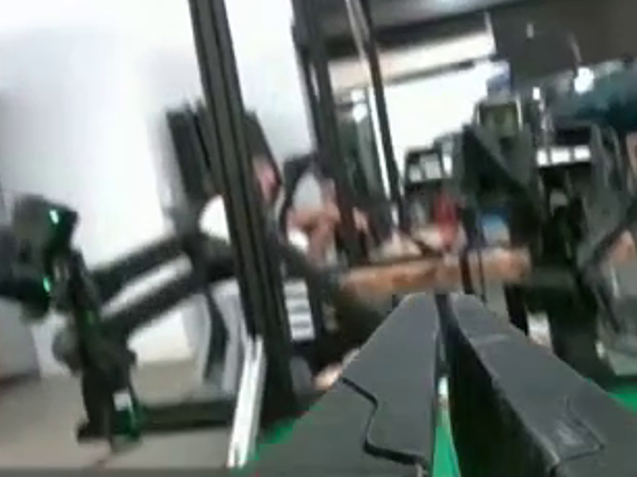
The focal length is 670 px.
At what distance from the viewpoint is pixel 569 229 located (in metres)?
0.653

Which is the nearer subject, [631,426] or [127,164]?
[631,426]

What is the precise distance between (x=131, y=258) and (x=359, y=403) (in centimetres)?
92.4

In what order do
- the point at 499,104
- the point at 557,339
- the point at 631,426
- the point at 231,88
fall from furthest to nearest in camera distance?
the point at 231,88
the point at 557,339
the point at 499,104
the point at 631,426

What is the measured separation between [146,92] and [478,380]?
384.7 centimetres

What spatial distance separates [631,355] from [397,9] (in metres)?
4.212

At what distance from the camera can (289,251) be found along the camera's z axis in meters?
0.811

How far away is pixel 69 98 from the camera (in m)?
3.805

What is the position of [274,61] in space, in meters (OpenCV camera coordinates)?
(-0.267, -1.125, 4.323)

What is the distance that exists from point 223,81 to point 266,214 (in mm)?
163

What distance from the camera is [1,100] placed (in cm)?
390.5

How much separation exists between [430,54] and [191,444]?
161.06 inches

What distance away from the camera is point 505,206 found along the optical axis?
0.593 metres

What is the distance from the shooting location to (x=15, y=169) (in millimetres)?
3942

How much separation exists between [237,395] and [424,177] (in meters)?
0.356

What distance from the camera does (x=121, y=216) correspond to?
150.04 inches

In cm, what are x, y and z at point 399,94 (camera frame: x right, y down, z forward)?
(53.0, -93.4, 434.9)

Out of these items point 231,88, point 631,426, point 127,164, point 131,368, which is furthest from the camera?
point 127,164

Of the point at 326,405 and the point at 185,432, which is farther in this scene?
the point at 185,432

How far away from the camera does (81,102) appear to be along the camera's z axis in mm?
3789

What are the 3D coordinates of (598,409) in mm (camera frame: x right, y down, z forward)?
(28, 17, 66)

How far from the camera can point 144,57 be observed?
12.196 feet

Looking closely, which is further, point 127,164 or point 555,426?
point 127,164
